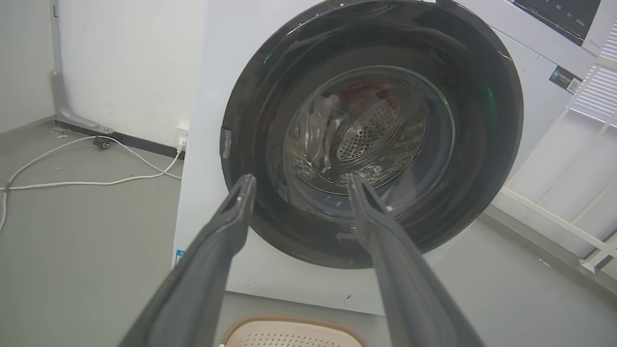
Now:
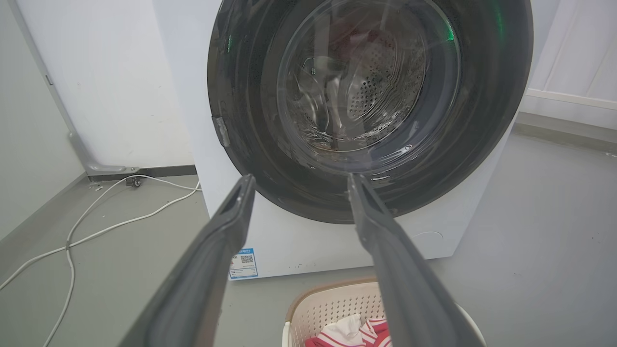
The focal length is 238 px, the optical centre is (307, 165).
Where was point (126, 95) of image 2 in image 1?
[129, 57]
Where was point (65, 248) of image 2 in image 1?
[4, 190]
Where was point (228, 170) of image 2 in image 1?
[216, 180]
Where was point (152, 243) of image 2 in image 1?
[100, 215]
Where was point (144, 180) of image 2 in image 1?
[113, 144]
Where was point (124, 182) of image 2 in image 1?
[92, 140]
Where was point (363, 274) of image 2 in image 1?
[303, 313]
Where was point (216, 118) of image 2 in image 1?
[225, 130]
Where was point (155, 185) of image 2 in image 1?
[123, 154]
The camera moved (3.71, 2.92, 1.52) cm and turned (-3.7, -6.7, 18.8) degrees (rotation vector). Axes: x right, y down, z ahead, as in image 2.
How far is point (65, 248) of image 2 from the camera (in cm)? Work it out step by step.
Match in image 1: (4, 190)
Lens distortion: too large to triangulate
Estimated depth ~ 74.6 cm
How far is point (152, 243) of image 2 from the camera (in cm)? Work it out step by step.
Match in image 1: (100, 215)
Lens distortion: too large to triangulate
Estimated depth ~ 76.8 cm
